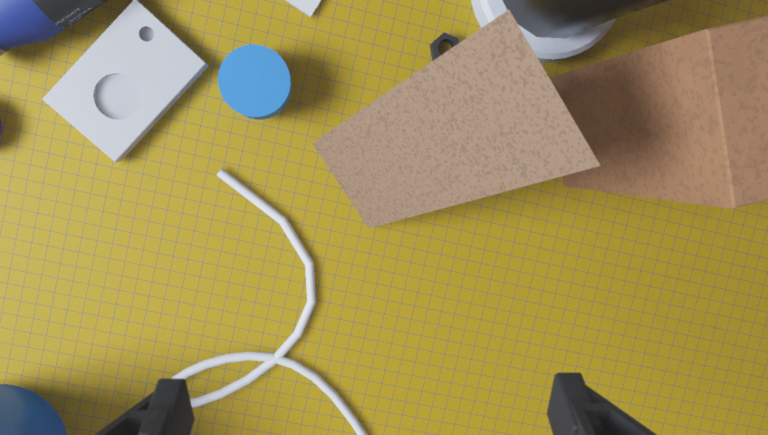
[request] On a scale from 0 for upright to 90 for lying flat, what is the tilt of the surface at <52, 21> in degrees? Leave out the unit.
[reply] 25
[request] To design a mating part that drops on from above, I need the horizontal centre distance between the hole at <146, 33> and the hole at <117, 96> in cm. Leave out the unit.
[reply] 3.9
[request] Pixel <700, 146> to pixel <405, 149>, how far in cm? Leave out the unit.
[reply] 12.8
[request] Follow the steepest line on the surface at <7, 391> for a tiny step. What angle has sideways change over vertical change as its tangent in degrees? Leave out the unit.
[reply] 7
